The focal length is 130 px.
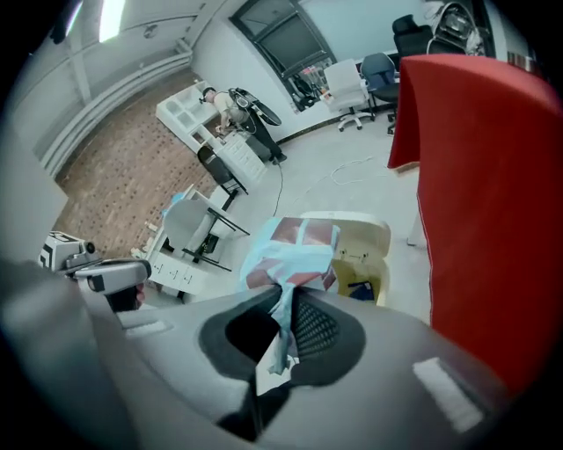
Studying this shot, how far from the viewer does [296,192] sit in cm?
133.9

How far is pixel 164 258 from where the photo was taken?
112.8 centimetres

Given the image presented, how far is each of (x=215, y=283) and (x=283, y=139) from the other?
2692mm

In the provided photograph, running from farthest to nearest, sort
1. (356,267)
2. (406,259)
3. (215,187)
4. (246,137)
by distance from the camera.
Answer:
(215,187) → (246,137) → (406,259) → (356,267)

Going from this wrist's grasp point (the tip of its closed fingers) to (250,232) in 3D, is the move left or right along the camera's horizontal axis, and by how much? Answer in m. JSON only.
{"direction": "left", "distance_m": 0.375}

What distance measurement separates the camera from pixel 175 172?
1575mm

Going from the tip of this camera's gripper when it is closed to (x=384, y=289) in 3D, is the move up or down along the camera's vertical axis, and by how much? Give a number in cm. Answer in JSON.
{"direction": "down", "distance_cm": 12.3}

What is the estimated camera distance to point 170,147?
1.45 m

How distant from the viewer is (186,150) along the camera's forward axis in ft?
5.41

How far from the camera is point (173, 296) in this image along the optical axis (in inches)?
57.99

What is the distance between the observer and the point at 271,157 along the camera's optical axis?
2223 mm

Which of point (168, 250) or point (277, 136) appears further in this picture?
point (277, 136)

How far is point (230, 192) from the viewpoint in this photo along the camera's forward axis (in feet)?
7.40

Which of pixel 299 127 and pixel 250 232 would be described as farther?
pixel 299 127

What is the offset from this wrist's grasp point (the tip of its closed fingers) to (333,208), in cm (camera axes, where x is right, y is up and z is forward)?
(37.7, 14.1, 86.8)

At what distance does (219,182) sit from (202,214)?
1.18 metres

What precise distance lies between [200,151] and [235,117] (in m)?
0.70

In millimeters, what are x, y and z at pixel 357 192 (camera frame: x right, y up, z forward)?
(547, 207, 921)

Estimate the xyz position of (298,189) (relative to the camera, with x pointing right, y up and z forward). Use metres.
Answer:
(0.140, 0.321, 1.354)

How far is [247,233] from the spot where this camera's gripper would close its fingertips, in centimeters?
135.4

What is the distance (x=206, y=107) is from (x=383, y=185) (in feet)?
8.72

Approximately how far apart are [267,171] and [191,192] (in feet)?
3.90

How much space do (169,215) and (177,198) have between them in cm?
89.3

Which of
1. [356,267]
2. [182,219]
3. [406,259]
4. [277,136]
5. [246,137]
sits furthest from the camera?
[277,136]

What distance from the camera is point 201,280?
4.679ft

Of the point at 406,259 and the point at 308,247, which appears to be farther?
the point at 406,259

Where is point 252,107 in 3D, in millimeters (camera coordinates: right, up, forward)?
(-426, 1452, 1382)
